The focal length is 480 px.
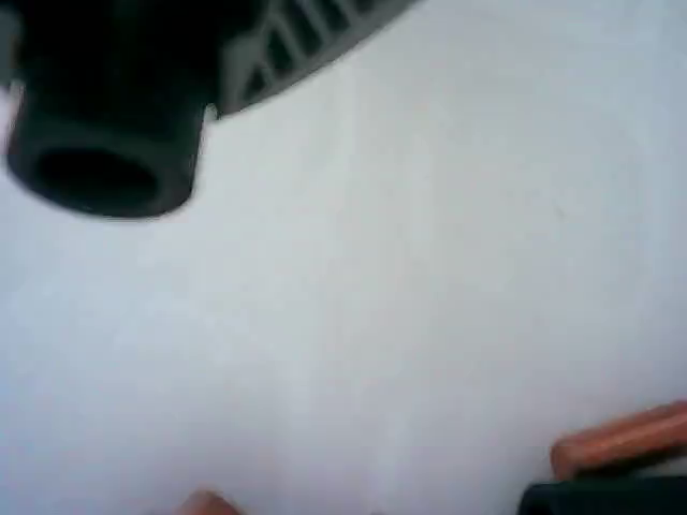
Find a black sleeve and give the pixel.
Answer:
(102, 150)

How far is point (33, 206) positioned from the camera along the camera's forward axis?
0.654 feet
